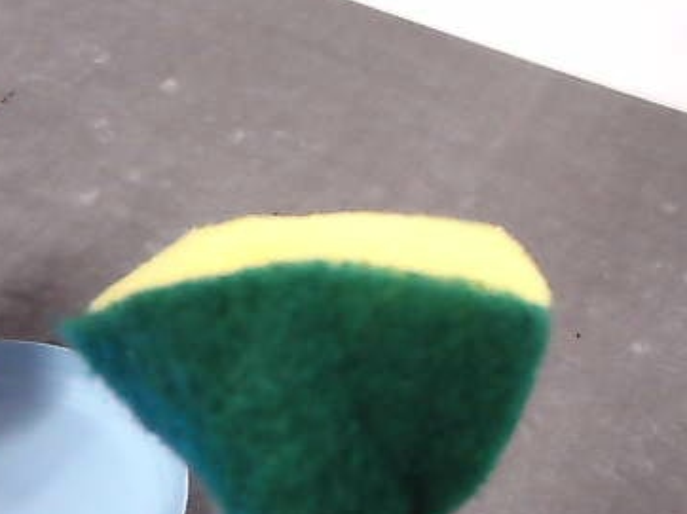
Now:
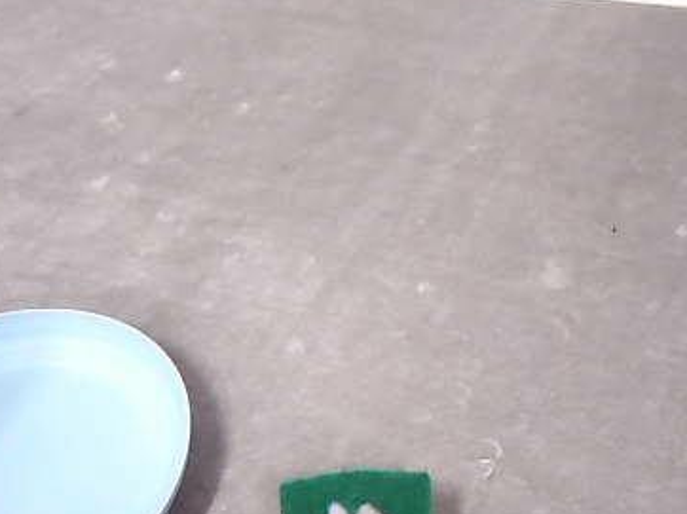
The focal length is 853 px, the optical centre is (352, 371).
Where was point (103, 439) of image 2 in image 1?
[84, 488]
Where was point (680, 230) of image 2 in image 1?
[636, 346]
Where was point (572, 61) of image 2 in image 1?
[556, 146]
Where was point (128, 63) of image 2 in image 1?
[121, 61]
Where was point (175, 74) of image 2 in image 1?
[170, 84]
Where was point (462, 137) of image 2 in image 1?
[448, 211]
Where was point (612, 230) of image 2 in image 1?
[577, 336]
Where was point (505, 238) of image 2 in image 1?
hidden
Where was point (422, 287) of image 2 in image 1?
hidden
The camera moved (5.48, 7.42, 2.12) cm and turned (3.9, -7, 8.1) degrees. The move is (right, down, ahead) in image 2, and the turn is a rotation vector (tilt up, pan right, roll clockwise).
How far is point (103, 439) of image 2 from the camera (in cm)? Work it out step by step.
In image 1: (84, 488)
Lens distortion: small
Corrected for the turn = (84, 488) rotated by (-3.9, 7, -8.1) degrees = (214, 572)
Shift in y = 572 − 439 = 133 px
Pixels from centre = 572 − 371 = 201 px
Depth = (focal length × move down − pixels from centre × move ahead) / shift = (853 × 7.42 − 201 × 2.12) / 133 = (6329.26 − 426.12) / 133 = 5903.14 / 133 = 44.4 cm
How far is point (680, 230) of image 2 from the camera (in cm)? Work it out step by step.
In image 1: (636, 346)
Lens distortion: small
Corrected for the turn = (636, 346) rotated by (-3.9, 7, -8.1) degrees = (754, 355)
Shift in y = 355 − 230 = 125 px
Pixels from centre = 355 − 371 = -16 px
Depth = (focal length × move down − pixels from centre × move ahead) / shift = (853 × 7.42 − (-16) × 2.12) / 125 = (6329.26 − (-33.92)) / 125 = 6363.18 / 125 = 50.9 cm
